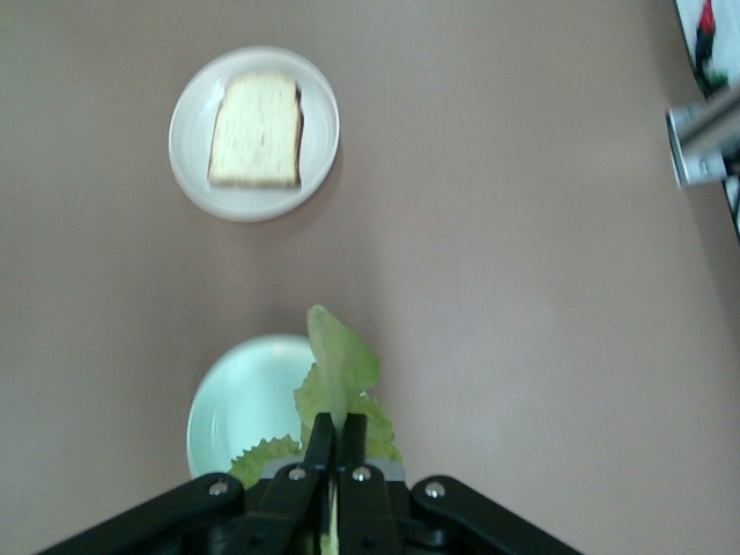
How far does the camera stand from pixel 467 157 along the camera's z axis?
50.1 centimetres

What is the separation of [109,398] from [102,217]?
21.3 centimetres

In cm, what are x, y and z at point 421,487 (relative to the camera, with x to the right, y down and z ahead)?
(1.2, 5.2, 11.1)

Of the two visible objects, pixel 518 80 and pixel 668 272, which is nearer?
pixel 668 272

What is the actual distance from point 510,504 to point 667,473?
159mm

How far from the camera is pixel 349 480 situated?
0.376ft

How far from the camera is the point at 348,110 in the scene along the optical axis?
52.1 centimetres

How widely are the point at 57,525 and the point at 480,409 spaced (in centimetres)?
48.3

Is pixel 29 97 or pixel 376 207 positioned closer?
pixel 376 207

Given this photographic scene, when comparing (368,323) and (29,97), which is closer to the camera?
(368,323)

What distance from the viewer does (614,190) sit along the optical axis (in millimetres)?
482

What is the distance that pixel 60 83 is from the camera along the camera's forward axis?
56.1cm

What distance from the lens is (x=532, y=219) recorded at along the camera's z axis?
19.14 inches

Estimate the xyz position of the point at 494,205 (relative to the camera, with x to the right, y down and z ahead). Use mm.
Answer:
(134, -82, 492)

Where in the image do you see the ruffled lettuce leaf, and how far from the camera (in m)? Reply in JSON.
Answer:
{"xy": [339, 368], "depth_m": 0.157}

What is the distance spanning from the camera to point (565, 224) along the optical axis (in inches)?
18.98

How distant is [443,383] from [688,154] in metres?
0.35

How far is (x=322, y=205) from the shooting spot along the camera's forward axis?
20.07 inches
